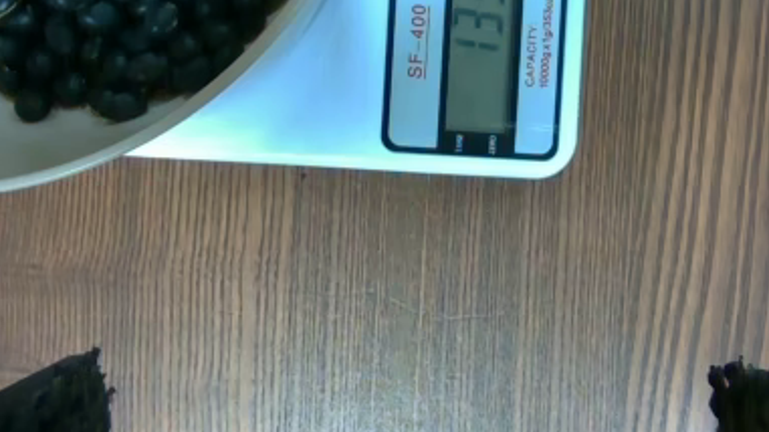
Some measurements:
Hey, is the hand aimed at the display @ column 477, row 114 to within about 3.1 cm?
Yes.
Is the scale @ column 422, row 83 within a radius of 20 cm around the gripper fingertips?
Yes.
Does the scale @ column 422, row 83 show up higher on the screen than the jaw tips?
Yes.
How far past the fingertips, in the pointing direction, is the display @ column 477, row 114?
117 mm in the pointing direction.
